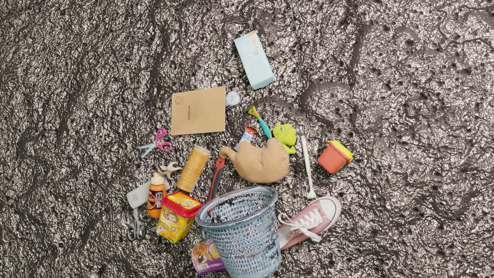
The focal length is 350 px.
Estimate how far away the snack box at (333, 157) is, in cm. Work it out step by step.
Opposite edges: (327, 141), (350, 162)
Actual span across the line of sight: about 8.6 cm
Span in pixels = sqrt((350 - 327)^2 + (162 - 141)^2) = 31 px
Depth = focal length * actual span / span in pixels = 350 * 8.6 / 31 = 97.1 cm
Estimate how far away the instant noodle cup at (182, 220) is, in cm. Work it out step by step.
Opposite edges: (186, 193), (163, 236)
Actual span across the line of sight: about 15.3 cm
Span in pixels = sqrt((186 - 163)^2 + (236 - 193)^2) = 49 px
Depth = focal length * actual span / span in pixels = 350 * 15.3 / 49 = 109.3 cm
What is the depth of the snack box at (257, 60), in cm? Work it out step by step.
Opposite edges: (244, 34), (264, 86)
Actual span across the line of sight: about 17.8 cm
Span in pixels = sqrt((264 - 244)^2 + (86 - 34)^2) = 56 px
Depth = focal length * actual span / span in pixels = 350 * 17.8 / 56 = 111.2 cm
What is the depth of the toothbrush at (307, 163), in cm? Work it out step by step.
Opposite edges: (304, 136), (310, 199)
Actual span across the line of sight: about 18.8 cm
Span in pixels = sqrt((310 - 304)^2 + (199 - 136)^2) = 63 px
Depth = focal length * actual span / span in pixels = 350 * 18.8 / 63 = 104.4 cm
